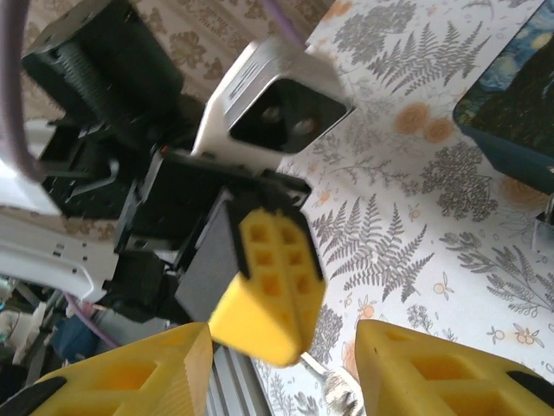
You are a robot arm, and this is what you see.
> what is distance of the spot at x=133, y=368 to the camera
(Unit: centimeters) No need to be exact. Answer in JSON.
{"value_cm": 7}
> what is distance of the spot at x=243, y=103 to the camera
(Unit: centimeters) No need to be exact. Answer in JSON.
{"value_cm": 13}
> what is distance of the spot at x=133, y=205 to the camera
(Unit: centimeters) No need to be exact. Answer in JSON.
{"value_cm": 16}
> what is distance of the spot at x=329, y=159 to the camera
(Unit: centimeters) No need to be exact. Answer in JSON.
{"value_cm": 44}
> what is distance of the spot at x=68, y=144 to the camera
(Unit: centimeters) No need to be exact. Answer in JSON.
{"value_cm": 25}
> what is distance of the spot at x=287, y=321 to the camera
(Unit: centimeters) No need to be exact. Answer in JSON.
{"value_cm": 13}
